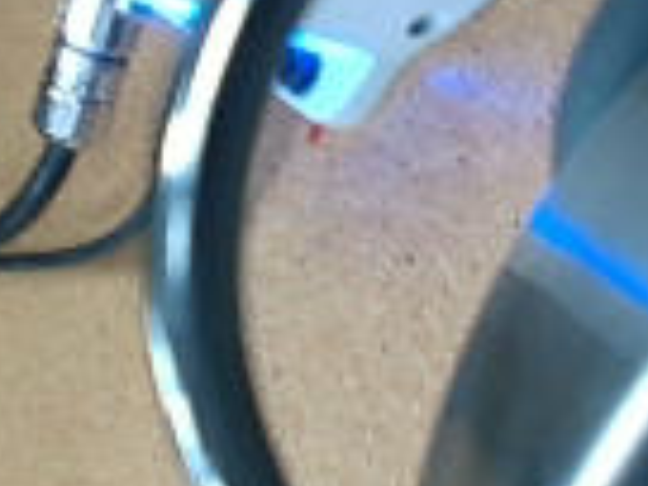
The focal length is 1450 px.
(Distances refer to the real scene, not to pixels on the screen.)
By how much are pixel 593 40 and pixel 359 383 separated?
293mm

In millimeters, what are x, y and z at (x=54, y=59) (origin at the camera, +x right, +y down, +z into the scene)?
(-82, -56, 440)

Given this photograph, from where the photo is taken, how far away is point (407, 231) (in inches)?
15.64

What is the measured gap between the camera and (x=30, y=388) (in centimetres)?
55.0

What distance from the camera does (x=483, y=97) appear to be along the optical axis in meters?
0.381

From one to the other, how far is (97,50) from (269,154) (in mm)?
61

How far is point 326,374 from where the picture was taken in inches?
16.40

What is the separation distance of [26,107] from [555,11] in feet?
0.893

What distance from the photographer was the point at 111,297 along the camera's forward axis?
514 mm

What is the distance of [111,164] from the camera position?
0.519 metres

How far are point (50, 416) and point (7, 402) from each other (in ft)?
0.109

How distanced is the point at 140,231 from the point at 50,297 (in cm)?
10.6

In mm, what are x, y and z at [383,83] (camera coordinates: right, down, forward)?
(17, -44, 408)

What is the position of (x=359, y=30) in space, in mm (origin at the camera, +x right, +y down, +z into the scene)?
(9, -56, 389)

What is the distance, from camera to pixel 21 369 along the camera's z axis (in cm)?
55.6

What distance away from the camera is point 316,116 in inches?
16.56

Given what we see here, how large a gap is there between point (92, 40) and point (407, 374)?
0.139 m

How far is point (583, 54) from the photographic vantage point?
117 mm
